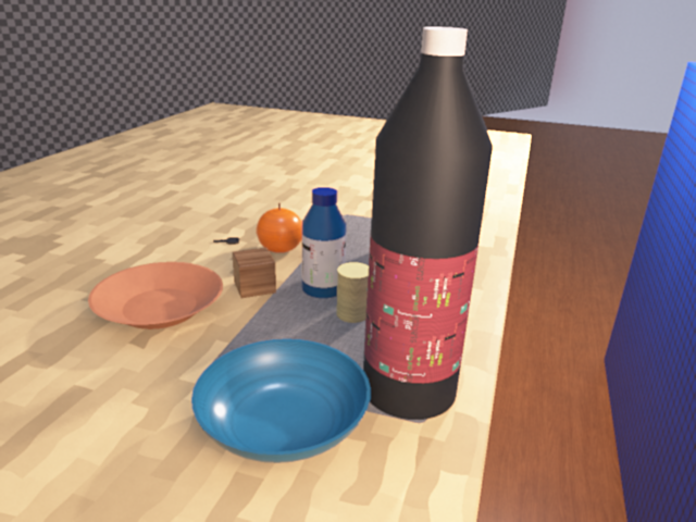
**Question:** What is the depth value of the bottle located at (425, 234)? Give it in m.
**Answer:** about 0.411 m

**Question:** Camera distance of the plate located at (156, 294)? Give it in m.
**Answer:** about 0.659 m

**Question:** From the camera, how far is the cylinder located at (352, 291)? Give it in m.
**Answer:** about 0.607 m

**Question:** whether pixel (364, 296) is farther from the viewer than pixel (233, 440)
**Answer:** yes

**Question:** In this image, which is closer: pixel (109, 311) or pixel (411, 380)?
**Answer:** pixel (411, 380)

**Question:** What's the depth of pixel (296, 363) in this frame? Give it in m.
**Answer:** about 0.524 m

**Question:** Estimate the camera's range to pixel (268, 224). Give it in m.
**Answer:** about 0.746 m

